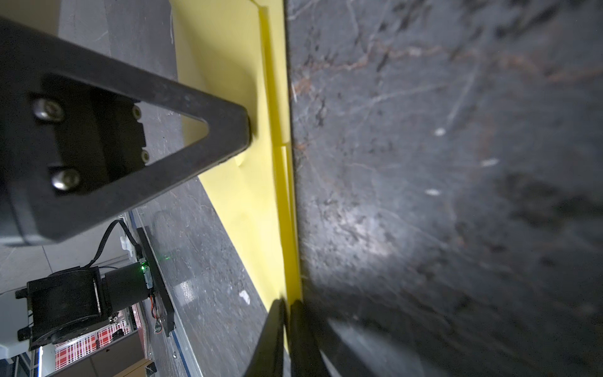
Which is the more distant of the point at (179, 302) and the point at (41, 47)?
the point at (179, 302)

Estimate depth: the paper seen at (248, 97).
91 millimeters

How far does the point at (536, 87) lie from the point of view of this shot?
37 millimeters

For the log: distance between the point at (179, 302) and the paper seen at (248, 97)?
285 millimeters

